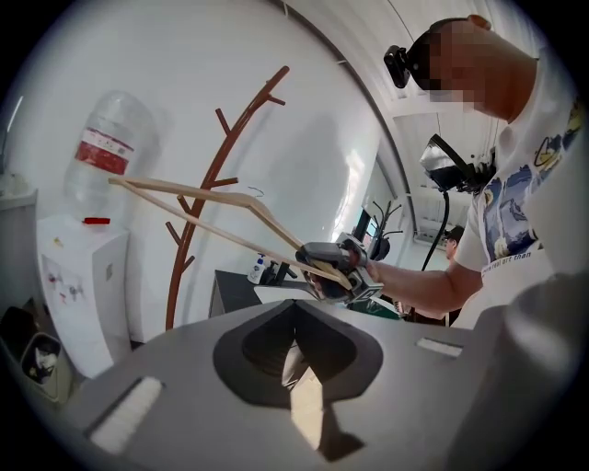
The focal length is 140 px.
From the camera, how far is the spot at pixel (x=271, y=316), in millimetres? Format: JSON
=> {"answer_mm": 81}
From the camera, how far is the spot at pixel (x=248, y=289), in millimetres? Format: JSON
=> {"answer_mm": 640}
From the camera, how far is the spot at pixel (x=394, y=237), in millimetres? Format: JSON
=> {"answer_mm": 2804}
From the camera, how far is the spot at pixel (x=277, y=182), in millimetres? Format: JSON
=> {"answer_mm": 763}
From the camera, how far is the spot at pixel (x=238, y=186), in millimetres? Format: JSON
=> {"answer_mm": 647}
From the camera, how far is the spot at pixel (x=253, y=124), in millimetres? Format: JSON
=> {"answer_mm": 597}
